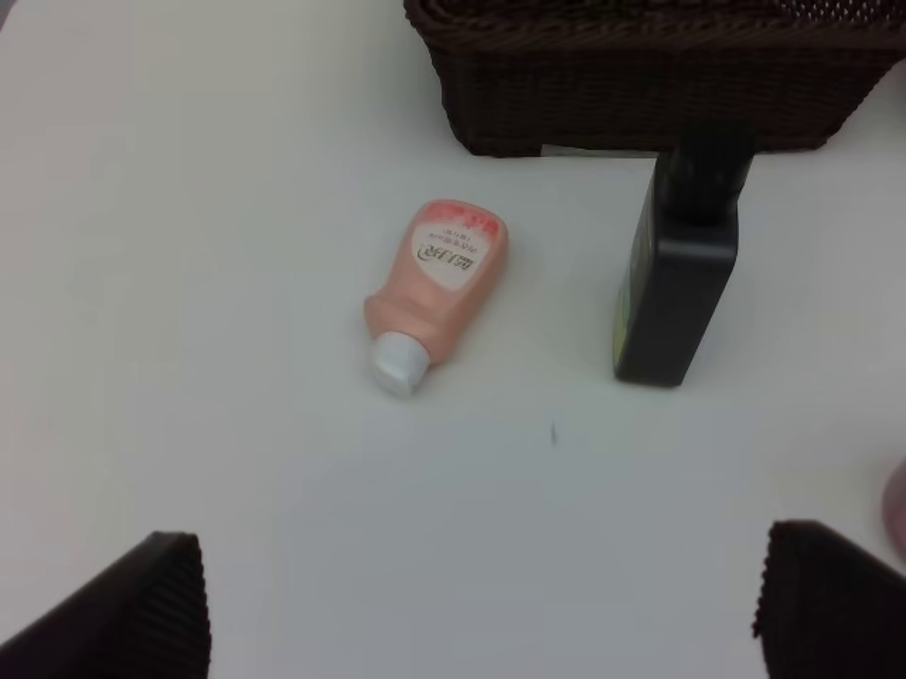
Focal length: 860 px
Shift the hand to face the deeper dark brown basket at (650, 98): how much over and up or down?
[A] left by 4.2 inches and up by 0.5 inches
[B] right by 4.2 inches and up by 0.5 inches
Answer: B
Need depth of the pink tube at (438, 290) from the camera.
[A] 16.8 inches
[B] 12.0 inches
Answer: A
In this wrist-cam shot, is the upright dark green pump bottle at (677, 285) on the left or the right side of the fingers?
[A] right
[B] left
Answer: A
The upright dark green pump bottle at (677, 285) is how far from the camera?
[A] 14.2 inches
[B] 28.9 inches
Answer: A
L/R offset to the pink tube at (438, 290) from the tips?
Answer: left by 0.5 inches
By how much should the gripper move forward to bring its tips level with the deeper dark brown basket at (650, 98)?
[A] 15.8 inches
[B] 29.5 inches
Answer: A
